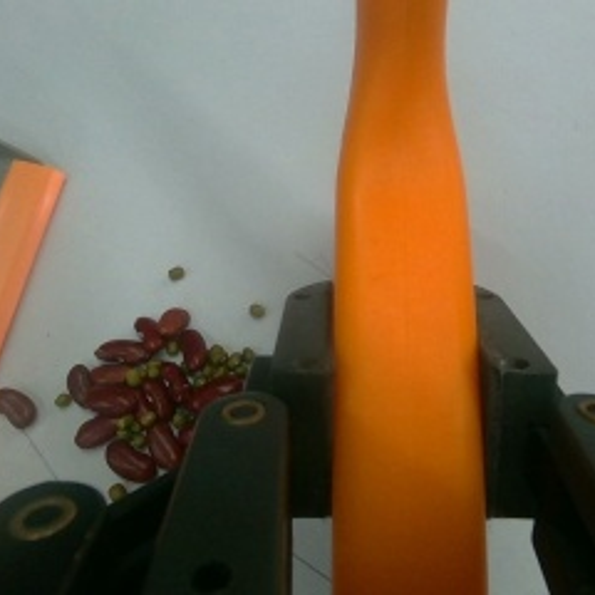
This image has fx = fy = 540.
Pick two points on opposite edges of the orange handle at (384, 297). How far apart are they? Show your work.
Real span ≈ 2.2 cm
Edge pixels: (335, 297), (472, 297)
Span in the image = 472 − 335 = 137 px
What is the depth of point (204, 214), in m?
0.187
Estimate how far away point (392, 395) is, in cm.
8.1
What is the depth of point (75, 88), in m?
0.212
